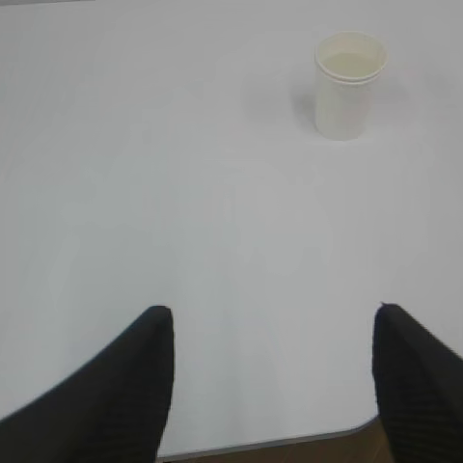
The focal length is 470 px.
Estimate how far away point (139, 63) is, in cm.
56.5
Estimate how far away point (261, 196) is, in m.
0.44
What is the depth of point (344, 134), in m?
0.47
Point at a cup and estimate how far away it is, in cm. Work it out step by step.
Position in the image: (349, 58)
Edges: (351, 32), (351, 139)
Span in the image = 139 - 32 = 107 px
Physical span ~ 10.0 cm
Distance from the camera = focal length * physical span / span in the image = 470 * 10.0 / 107 = 43.9 cm
